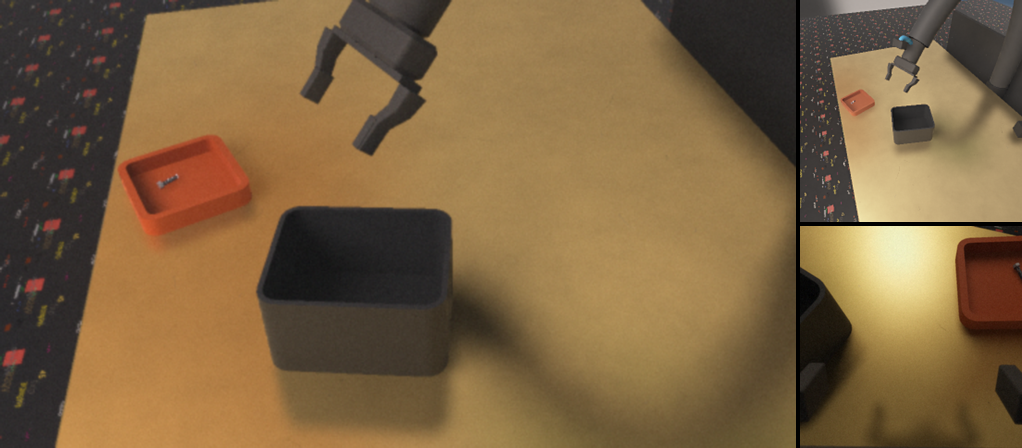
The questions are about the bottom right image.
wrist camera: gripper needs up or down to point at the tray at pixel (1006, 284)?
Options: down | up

up

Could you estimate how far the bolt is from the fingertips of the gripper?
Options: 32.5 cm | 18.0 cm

18.0 cm

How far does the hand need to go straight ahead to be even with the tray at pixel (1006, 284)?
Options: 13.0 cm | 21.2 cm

13.0 cm

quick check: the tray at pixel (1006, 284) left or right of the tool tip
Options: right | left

right

